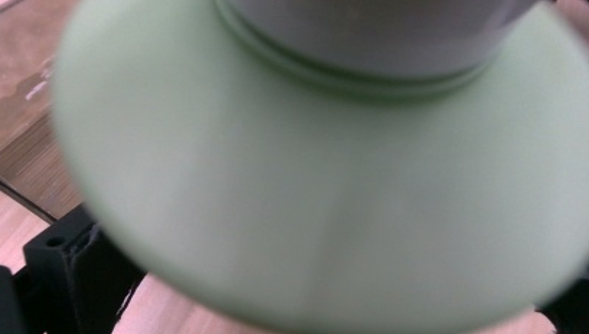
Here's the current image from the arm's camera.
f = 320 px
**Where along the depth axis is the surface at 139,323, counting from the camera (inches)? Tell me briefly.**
The surface at 139,323 is at a depth of 7.2 inches.

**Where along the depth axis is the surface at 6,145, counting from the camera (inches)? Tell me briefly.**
The surface at 6,145 is at a depth of 8.9 inches.

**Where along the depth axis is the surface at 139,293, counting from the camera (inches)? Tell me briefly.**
The surface at 139,293 is at a depth of 7.5 inches.

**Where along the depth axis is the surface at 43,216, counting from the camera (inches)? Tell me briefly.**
The surface at 43,216 is at a depth of 8.1 inches.

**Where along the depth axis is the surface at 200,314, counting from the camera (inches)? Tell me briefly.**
The surface at 200,314 is at a depth of 7.4 inches.

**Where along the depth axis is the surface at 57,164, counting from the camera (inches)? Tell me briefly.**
The surface at 57,164 is at a depth of 8.8 inches.

